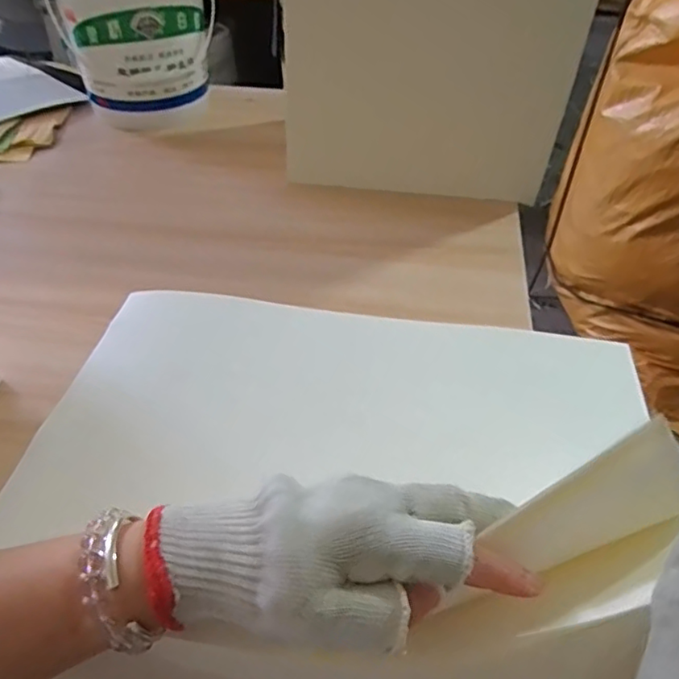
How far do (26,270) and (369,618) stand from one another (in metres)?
0.722

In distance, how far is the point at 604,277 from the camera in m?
1.657

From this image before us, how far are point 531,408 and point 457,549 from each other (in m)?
0.203

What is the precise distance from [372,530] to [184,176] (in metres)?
0.839

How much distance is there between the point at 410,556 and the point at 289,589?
4.9 centimetres

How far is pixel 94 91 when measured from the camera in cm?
104.3

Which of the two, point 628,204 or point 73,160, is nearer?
point 73,160

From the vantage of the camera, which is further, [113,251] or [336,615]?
[113,251]

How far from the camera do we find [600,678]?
0.753 feet

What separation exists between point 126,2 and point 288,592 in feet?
3.257

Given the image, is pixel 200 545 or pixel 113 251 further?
pixel 113 251

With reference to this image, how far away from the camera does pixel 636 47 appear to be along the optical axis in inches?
58.61

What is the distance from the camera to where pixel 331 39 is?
0.825 m

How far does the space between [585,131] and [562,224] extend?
239 millimetres

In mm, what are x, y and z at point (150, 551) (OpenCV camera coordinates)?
(-79, 89, 225)

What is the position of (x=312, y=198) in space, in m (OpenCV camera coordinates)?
(-0.045, -0.195, 0.910)

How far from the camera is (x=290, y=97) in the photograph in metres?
0.873

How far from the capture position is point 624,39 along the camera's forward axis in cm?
153.1

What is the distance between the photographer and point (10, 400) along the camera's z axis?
0.602 metres

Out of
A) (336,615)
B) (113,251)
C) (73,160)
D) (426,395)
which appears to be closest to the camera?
(336,615)

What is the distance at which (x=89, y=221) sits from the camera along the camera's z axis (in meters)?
0.846

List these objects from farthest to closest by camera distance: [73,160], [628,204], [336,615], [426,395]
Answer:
[628,204]
[73,160]
[426,395]
[336,615]

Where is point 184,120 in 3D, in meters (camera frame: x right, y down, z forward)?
(-0.281, -0.372, 1.110)
